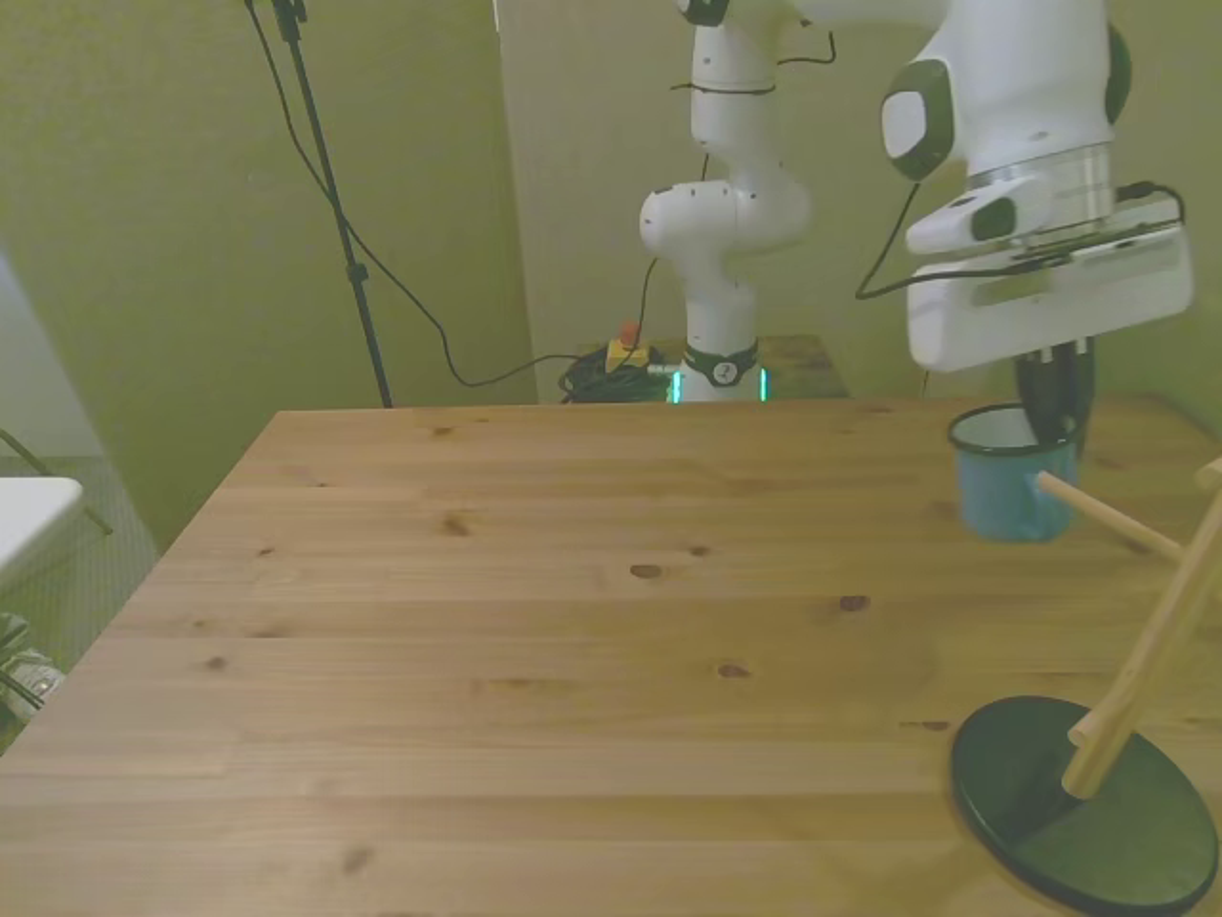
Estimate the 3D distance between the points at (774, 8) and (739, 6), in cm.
4.0
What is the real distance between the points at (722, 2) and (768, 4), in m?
0.05
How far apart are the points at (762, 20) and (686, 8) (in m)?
0.09
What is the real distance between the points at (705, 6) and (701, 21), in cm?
2.6
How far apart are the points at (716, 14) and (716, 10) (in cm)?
0.6
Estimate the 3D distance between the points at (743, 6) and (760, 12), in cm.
2.3
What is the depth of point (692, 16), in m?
0.84
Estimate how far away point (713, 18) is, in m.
0.84
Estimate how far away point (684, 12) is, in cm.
84.4
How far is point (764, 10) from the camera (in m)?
0.84
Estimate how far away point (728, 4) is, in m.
0.82
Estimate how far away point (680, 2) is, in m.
0.84
